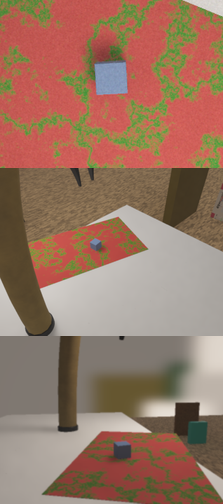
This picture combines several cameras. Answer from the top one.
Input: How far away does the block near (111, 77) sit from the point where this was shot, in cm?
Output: About 37.9 cm.
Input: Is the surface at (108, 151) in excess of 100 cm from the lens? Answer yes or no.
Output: No.
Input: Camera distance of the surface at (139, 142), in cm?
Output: About 42.6 cm.
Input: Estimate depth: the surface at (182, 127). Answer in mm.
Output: About 421 mm.
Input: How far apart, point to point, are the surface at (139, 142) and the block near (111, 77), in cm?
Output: About 10.3 cm.
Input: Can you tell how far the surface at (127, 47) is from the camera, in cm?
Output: About 41.0 cm.
